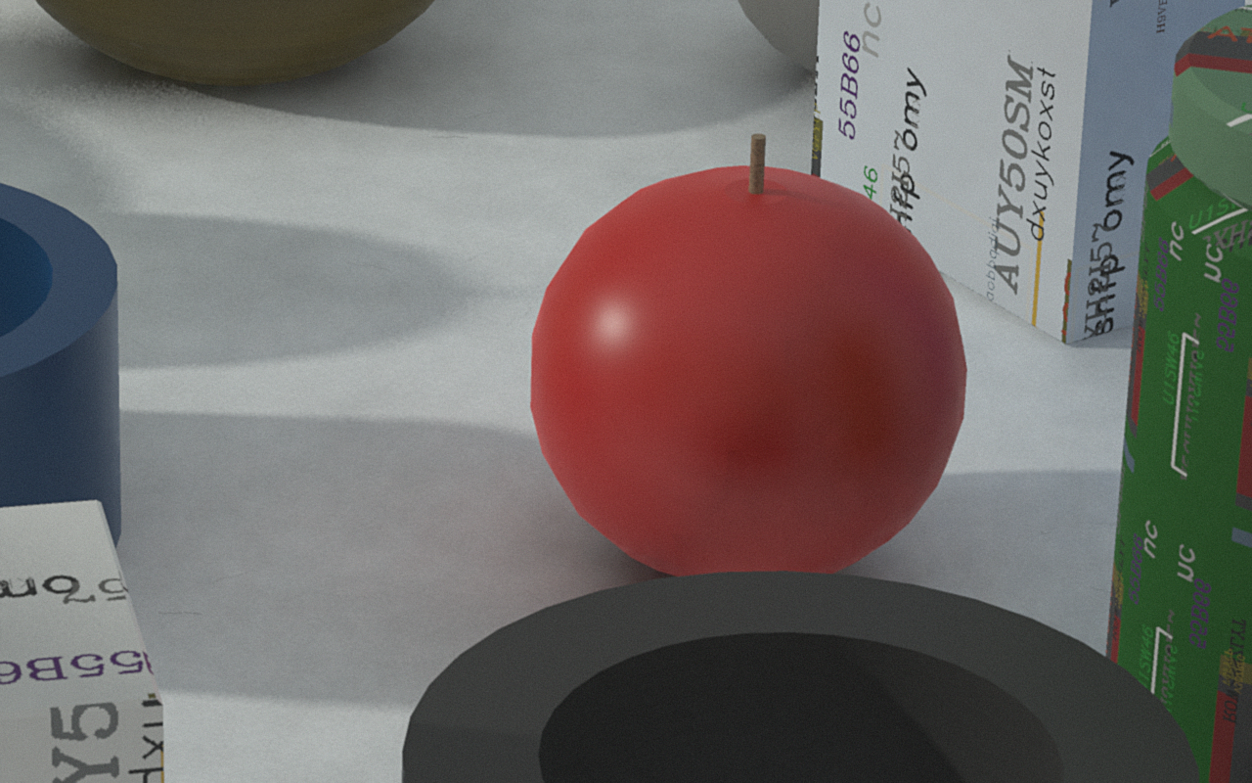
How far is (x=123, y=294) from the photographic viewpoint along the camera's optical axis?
97.3 cm

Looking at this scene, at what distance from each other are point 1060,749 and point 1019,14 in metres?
0.253

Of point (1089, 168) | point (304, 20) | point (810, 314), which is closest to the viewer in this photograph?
point (810, 314)

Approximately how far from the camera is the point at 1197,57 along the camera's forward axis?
76.8cm

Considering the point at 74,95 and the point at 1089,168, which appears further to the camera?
the point at 74,95

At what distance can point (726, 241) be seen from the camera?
841mm

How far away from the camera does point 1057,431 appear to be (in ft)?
3.058

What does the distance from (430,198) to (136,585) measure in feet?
0.569

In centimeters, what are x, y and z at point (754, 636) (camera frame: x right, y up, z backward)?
(1.9, -3.7, -76.0)

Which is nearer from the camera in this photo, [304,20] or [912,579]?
[912,579]

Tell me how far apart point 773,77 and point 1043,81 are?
13.8 centimetres

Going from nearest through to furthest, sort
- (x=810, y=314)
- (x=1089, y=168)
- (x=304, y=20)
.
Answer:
(x=810, y=314) < (x=1089, y=168) < (x=304, y=20)

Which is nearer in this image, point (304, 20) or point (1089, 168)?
point (1089, 168)

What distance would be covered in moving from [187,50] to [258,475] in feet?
0.530

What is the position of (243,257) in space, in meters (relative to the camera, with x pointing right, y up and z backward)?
(-0.075, 0.026, -0.990)

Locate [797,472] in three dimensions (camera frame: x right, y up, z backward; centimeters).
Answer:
(2.9, -1.3, -83.6)

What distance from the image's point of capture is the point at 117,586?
2.300 ft

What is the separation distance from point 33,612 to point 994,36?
32.2 cm

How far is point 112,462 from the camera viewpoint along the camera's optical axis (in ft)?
2.854

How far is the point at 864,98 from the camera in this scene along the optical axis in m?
1.000

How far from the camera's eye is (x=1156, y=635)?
789 mm

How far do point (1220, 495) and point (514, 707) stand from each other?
0.380ft

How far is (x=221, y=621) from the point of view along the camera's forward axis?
0.857m
